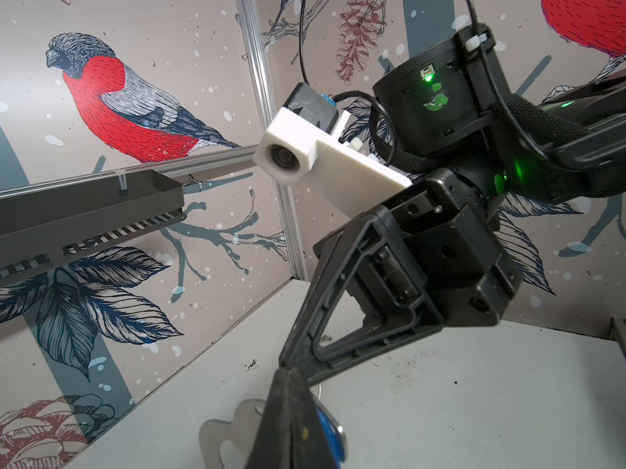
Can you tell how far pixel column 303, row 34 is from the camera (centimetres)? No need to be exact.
It's about 66 centimetres away.
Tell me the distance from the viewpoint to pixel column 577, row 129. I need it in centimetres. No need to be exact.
Somewhere near 17 centimetres.
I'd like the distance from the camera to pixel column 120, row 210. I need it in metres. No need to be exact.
The depth is 0.36 metres.
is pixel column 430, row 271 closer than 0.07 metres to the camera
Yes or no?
No
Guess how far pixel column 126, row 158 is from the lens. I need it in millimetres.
Depth: 513 millimetres.
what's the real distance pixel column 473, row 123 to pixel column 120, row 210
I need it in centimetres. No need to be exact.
Straight line: 43 centimetres.
